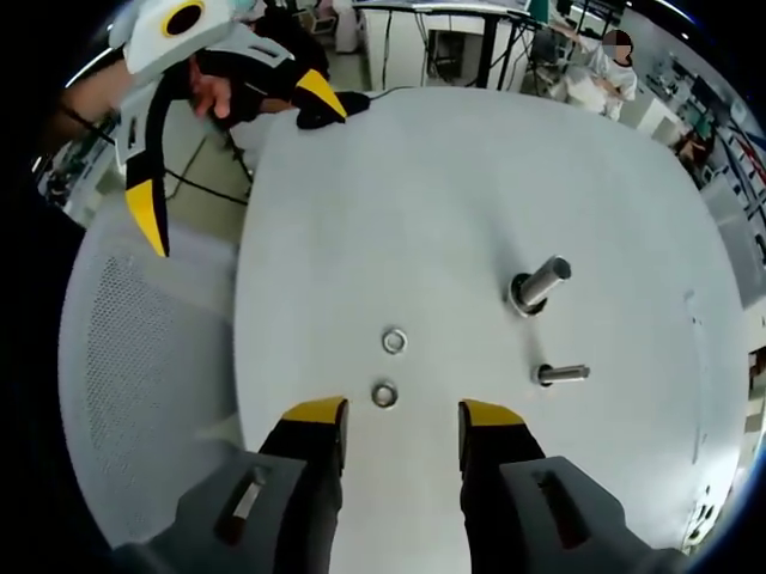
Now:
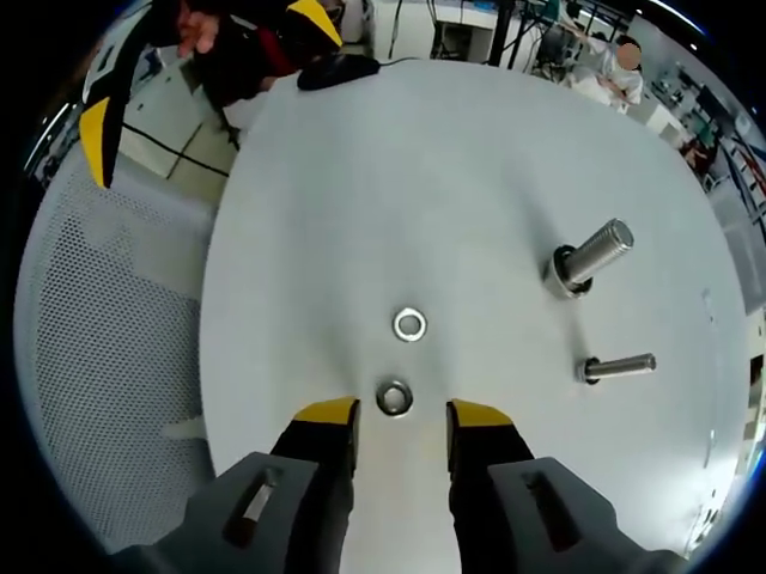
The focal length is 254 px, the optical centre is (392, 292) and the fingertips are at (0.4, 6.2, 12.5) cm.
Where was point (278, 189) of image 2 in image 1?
[289, 232]
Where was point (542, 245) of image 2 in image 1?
[504, 273]
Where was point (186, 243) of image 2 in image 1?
[214, 278]
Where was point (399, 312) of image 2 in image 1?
[386, 331]
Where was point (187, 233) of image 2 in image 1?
[215, 270]
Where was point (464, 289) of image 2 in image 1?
[437, 313]
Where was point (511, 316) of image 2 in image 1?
[475, 333]
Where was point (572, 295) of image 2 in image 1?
[528, 315]
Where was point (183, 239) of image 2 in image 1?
[211, 275]
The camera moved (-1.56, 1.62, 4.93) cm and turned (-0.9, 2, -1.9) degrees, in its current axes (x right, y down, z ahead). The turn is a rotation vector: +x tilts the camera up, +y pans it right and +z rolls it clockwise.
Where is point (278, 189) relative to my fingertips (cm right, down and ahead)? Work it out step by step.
Same point in image 1: (289, 232)
Lens distortion: too large to triangulate
Estimated depth ~ 17.8 cm
Right of the camera ~ -9.2 cm
Down from the camera ~ -8.3 cm
From the fingertips = (right, down, depth) - fingertips = (-9.2, -8.3, 17.8) - (0.4, 6.2, 12.5) = (-9.6, -14.5, 5.3) cm
If I closed now, would that point be between the fingertips? no
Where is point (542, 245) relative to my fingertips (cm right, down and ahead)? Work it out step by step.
Same point in image 1: (504, 273)
Lens distortion: too large to triangulate
Estimated depth ~ 15.9 cm
Right of the camera ~ 10.9 cm
Down from the camera ~ -3.4 cm
From the fingertips = (right, down, depth) - fingertips = (10.9, -3.4, 15.9) - (0.4, 6.2, 12.5) = (10.5, -9.6, 3.4) cm
If I closed now, would that point be between the fingertips? no
